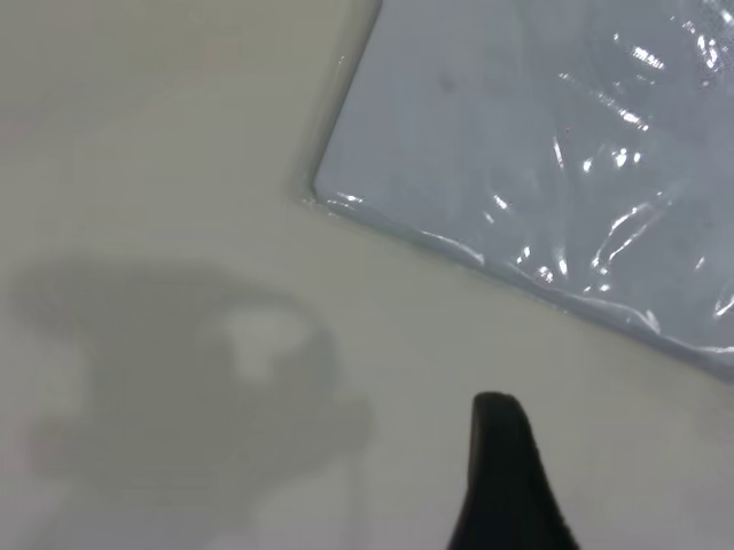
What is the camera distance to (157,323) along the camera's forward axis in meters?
0.33

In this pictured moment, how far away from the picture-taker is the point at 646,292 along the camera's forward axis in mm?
401

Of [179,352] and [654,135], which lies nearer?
[179,352]

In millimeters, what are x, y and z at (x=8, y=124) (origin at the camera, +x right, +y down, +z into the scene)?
(-165, -72, 320)

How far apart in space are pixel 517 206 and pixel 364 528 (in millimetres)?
188

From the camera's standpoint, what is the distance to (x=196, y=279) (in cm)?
33.8

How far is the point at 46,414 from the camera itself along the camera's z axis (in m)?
0.32

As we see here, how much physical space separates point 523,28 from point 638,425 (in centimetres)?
23.1

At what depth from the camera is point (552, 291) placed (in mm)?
387

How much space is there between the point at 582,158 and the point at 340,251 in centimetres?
14.9

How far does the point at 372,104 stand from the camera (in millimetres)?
366

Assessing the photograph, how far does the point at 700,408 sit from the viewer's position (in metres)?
0.41

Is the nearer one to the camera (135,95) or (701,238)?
(135,95)

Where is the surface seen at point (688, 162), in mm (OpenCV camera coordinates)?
(181, -70, 410)

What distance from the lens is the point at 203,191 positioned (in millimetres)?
342

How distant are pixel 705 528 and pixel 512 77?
0.28m

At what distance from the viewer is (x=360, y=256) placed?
14.20 inches

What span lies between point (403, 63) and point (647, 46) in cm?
14.8

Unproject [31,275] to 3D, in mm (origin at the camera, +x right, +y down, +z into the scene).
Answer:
(-154, -4, 319)

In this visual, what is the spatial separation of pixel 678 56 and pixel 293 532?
341mm
